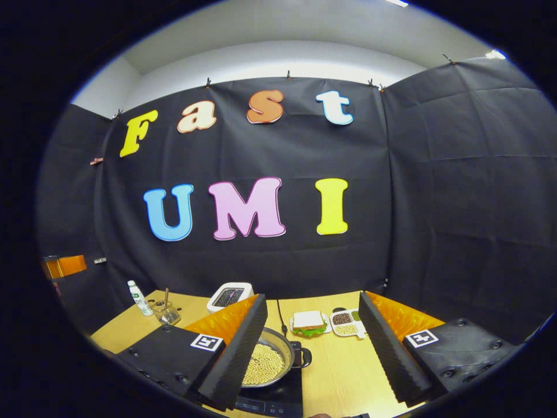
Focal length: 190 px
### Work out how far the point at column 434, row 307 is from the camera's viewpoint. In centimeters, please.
53

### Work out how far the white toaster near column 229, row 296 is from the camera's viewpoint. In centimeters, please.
57

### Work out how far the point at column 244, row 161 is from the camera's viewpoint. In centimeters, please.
86

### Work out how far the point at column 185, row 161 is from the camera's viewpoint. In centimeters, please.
85

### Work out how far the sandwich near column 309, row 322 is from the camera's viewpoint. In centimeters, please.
49

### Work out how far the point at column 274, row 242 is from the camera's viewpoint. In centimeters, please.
88

